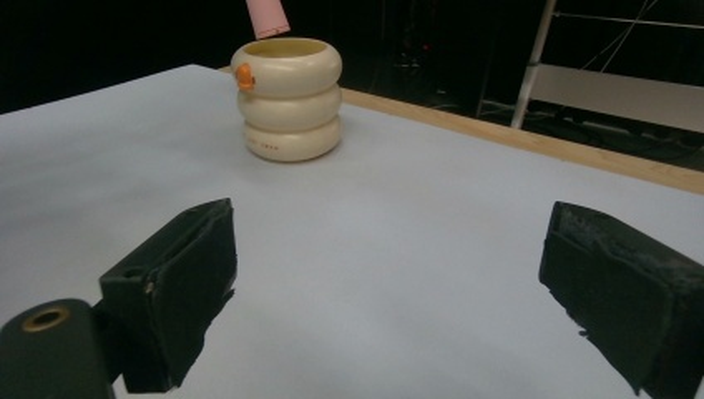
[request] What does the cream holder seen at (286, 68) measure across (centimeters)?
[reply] 9.6 centimeters
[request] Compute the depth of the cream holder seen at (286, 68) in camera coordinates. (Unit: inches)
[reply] 11.9 inches
